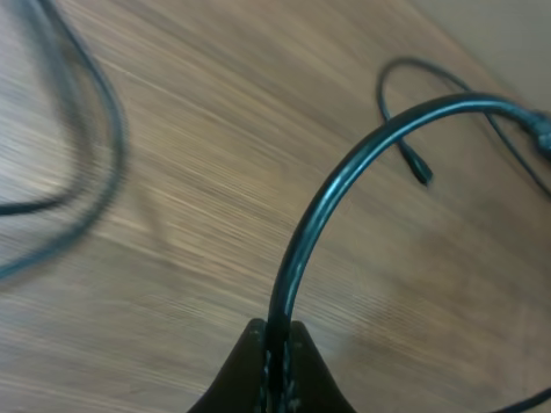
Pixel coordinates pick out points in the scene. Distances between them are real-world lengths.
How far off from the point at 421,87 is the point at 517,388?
31.5 centimetres

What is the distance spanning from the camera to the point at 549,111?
52.2 centimetres

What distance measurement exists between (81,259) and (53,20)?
15.2 cm

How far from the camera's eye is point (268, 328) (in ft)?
0.30

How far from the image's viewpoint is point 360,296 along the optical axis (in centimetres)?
29.2

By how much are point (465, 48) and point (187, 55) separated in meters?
0.37

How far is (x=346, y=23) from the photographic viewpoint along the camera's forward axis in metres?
0.37

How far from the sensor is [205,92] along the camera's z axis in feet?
0.90

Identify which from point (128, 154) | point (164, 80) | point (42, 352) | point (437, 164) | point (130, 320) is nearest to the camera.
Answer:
point (42, 352)

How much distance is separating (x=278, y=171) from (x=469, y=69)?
12.95 inches

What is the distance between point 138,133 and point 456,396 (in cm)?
32.5

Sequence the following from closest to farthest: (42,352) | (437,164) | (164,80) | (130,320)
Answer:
(42,352) < (130,320) < (164,80) < (437,164)

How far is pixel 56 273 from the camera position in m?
0.20

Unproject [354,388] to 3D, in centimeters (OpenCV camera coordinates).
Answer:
(5.7, 13.1, 26.8)

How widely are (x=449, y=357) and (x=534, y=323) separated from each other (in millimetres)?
144

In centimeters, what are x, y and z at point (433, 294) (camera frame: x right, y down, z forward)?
(14.0, 7.8, 33.1)

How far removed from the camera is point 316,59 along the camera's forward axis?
337 millimetres

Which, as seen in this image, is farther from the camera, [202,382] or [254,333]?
[202,382]

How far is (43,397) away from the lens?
0.604 feet

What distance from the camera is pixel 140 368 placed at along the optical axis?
207mm

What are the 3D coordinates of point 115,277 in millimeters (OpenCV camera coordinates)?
(-91, 41, 213)

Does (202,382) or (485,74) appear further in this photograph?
(485,74)

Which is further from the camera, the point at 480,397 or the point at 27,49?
the point at 480,397
